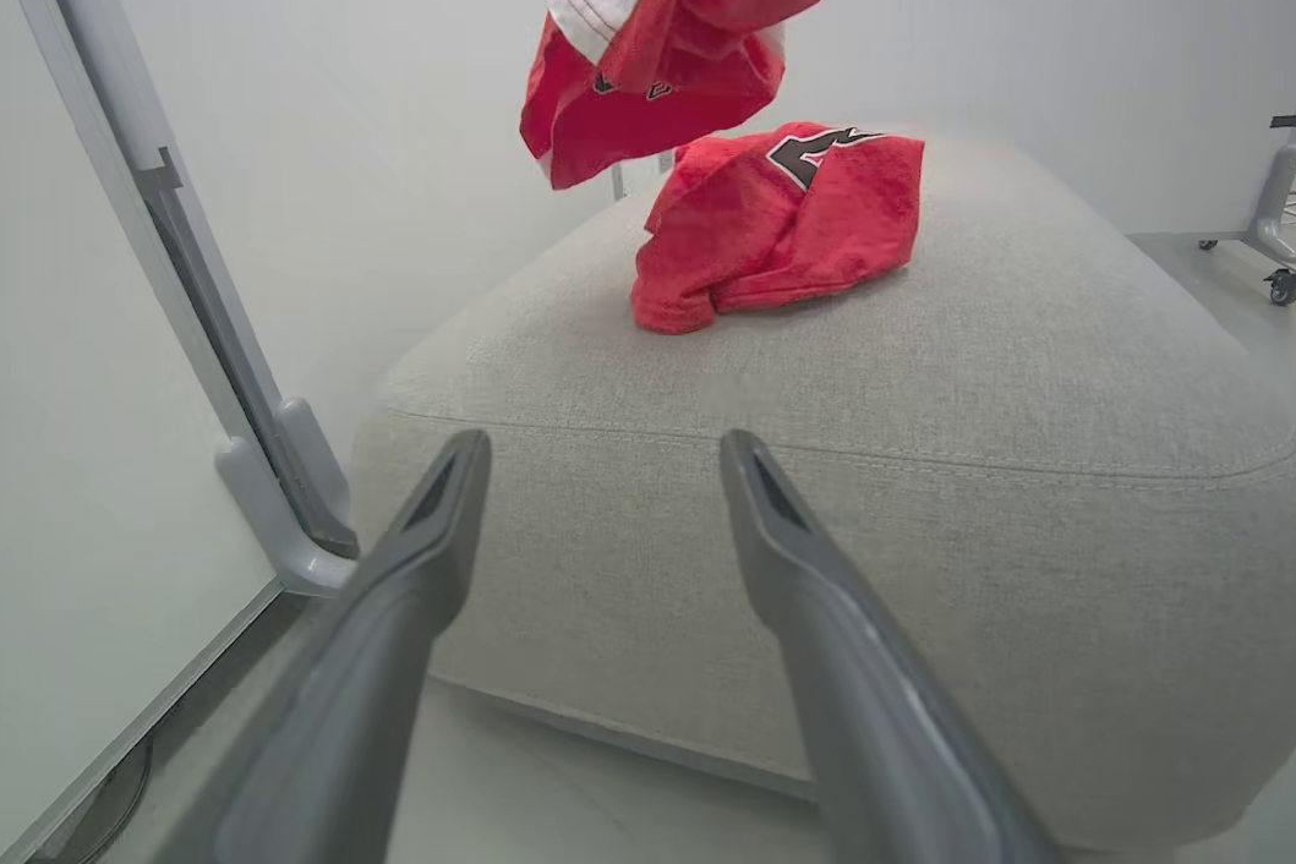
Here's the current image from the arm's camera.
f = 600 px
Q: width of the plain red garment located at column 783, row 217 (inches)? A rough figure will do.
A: 7 in
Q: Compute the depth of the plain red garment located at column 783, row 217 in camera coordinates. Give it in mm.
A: 364 mm
